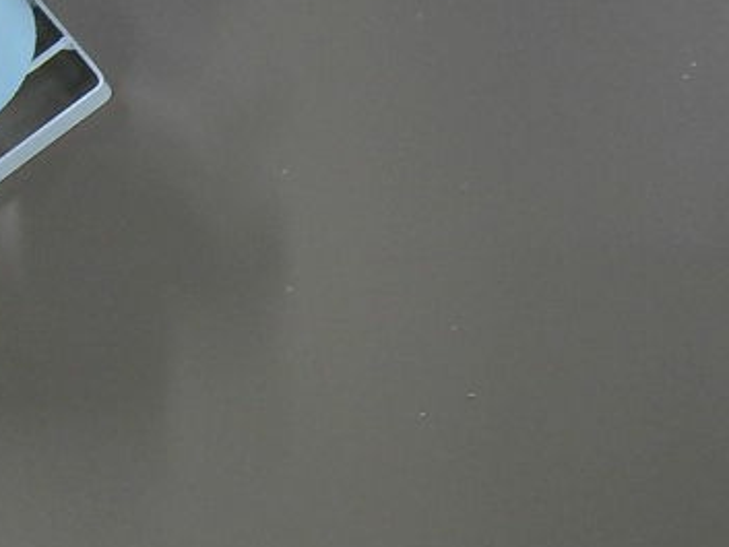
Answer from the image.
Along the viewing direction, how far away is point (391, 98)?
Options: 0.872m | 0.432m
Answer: 0.432m
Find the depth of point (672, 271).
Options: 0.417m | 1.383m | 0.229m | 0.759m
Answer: 0.417m
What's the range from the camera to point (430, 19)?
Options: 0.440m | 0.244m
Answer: 0.440m
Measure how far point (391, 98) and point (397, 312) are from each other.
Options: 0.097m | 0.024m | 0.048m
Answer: 0.097m
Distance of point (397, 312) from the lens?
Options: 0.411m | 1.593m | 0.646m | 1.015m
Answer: 0.411m
